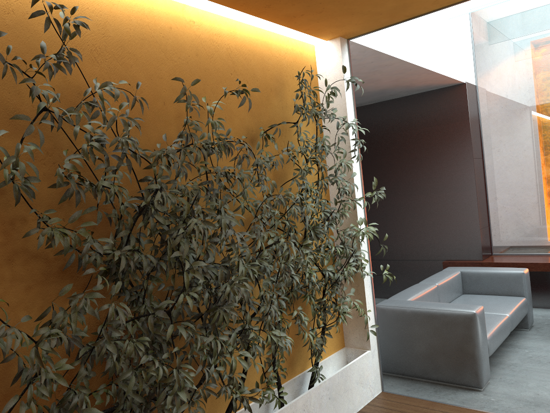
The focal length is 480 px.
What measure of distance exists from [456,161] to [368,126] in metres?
1.45

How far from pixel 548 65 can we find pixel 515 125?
0.82 metres

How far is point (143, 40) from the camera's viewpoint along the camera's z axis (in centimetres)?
270

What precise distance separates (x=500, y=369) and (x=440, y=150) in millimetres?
3276

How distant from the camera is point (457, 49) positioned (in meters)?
6.23

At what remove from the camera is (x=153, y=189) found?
2.31 metres

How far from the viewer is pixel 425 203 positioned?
685 cm

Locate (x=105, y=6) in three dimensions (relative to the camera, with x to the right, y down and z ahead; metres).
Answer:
(-0.90, -1.06, 2.53)

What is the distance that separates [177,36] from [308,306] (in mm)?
2175

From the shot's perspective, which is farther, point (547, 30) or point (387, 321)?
point (547, 30)

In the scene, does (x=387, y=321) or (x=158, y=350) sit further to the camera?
(x=387, y=321)

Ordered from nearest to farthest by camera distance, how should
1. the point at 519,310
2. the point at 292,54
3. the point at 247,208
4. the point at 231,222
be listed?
the point at 231,222 → the point at 247,208 → the point at 292,54 → the point at 519,310

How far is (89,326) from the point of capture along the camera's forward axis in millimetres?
2343

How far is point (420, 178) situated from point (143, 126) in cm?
506

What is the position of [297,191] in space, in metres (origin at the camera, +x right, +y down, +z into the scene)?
(0.17, -0.12, 3.73)

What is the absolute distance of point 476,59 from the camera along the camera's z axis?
671 cm

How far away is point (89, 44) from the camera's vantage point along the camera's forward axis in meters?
2.44

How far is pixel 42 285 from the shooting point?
2.18 meters

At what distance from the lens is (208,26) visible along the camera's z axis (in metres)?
3.11

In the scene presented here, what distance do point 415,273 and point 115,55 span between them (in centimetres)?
565

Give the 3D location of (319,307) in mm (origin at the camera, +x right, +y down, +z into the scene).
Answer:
(326, 736, 3463)

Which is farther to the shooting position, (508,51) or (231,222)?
(508,51)

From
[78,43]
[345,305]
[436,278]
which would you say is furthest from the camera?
[436,278]
